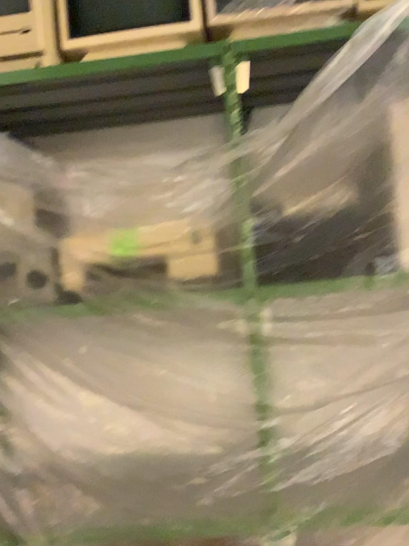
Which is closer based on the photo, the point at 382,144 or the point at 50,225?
the point at 382,144

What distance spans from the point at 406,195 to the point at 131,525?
120 centimetres

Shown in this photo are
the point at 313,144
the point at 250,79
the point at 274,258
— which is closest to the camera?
the point at 313,144

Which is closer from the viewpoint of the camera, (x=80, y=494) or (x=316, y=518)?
(x=316, y=518)

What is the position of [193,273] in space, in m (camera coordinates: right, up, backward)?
(-0.03, 0.00, -1.76)

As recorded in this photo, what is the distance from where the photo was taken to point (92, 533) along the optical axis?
1817mm

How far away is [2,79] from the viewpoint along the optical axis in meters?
1.79

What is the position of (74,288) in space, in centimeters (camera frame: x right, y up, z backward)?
(-37, -4, -182)

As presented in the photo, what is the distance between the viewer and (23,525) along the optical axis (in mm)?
1837

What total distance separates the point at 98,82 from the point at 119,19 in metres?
0.33

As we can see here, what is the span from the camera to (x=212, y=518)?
176 centimetres

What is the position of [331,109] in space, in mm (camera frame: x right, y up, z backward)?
(325, 418, -1644)

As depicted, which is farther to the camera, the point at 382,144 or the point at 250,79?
the point at 250,79

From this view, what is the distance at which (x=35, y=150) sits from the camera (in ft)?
6.97

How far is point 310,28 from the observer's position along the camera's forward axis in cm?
180

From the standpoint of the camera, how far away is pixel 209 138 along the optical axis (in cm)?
237

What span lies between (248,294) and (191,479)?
0.55 metres

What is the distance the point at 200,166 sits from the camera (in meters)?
1.67

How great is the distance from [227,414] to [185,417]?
0.39 ft

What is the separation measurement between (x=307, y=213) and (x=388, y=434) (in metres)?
0.66

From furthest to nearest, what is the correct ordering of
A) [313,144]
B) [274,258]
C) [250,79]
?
[250,79] > [274,258] > [313,144]

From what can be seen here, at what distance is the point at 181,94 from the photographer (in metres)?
2.31

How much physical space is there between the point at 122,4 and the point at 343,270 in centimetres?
101
